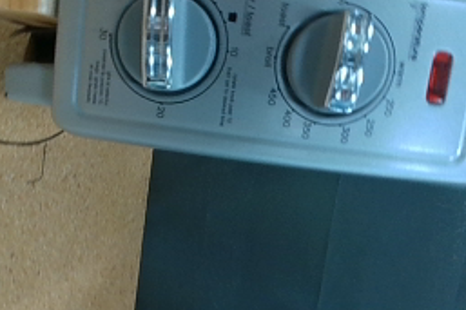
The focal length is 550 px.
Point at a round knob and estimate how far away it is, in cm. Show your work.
Position in the image: (165, 31)
Endpoints: (131, 7), (201, 77)
Size in the image = sqrt((201 - 131)**2 + (77 - 7)**2) = 99 px
Physical size ~ 3.6 cm
Distance from the camera = focal length * physical size / size in the image = 550 * 3.6 / 99 = 20.0 cm
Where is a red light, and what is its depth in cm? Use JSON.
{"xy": [437, 86], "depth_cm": 20.6}
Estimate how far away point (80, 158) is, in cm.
41.6
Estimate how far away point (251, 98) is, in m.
0.20
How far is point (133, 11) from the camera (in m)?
0.20
